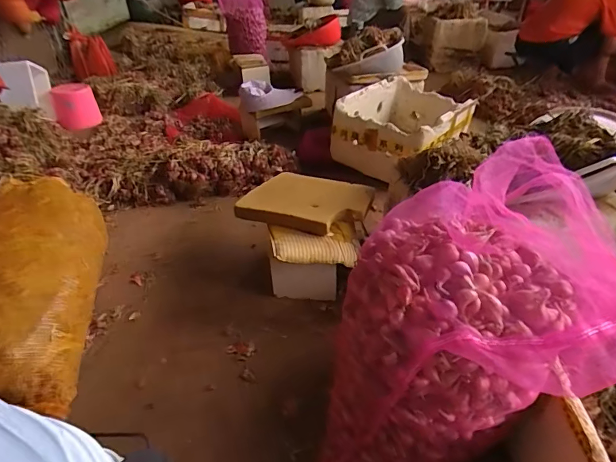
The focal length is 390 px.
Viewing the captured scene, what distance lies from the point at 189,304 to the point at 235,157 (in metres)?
0.724

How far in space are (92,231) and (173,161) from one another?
0.476 metres

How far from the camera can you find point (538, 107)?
208.7 centimetres

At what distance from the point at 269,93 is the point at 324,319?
4.425ft

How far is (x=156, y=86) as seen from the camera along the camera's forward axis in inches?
97.48

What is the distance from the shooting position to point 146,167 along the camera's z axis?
1659 mm

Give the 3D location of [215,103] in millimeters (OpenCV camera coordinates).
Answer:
(-541, -742, 2288)

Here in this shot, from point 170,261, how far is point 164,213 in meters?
0.334

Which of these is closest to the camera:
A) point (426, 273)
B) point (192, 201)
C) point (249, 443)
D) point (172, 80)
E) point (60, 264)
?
point (426, 273)

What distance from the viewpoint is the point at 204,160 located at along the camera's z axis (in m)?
1.647

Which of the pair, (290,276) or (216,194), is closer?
(290,276)

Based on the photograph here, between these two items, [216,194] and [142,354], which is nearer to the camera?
[142,354]

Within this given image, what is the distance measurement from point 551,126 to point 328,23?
1.878 m

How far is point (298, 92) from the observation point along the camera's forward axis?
6.783 feet

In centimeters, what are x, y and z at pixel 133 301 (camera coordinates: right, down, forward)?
(-52.9, 21.3, 119.0)

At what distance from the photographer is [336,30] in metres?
2.588

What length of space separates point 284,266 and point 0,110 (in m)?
1.712

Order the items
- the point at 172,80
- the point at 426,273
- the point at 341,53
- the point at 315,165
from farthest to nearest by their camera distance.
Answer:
1. the point at 172,80
2. the point at 341,53
3. the point at 315,165
4. the point at 426,273

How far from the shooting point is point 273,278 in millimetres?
1158

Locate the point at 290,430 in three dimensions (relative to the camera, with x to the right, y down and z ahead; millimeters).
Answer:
(-39, 439, 863)

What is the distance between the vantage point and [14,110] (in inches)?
74.67

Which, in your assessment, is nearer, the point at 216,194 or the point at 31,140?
the point at 216,194

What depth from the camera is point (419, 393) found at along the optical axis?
582 mm
